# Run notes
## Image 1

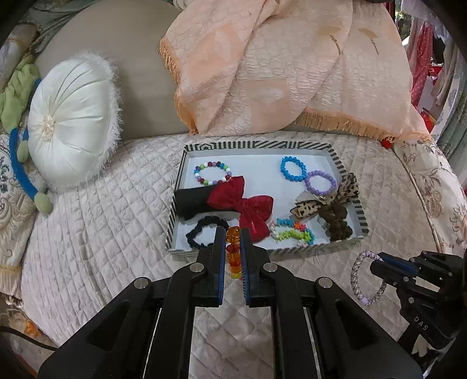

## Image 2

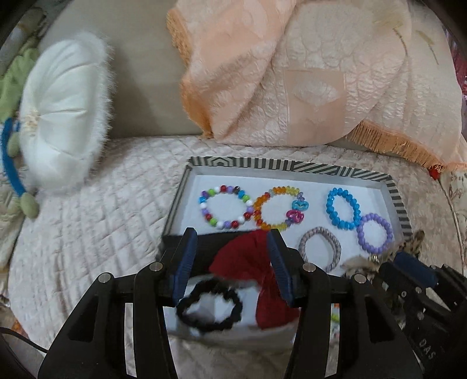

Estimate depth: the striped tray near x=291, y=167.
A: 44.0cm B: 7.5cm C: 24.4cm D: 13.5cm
C: 24.4cm
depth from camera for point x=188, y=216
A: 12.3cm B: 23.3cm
B: 23.3cm
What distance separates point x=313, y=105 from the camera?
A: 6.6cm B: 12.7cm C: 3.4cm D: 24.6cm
D: 24.6cm
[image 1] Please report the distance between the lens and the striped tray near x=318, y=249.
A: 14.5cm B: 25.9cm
B: 25.9cm
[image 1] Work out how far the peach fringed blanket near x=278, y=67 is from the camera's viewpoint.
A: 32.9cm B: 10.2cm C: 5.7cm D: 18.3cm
A: 32.9cm
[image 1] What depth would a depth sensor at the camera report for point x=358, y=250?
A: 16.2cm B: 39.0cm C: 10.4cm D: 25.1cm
D: 25.1cm
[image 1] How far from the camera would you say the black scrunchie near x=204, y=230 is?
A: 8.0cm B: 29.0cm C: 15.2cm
B: 29.0cm
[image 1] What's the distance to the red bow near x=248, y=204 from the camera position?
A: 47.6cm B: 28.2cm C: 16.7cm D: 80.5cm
B: 28.2cm
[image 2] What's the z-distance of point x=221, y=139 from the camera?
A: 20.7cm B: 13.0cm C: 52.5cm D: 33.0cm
D: 33.0cm
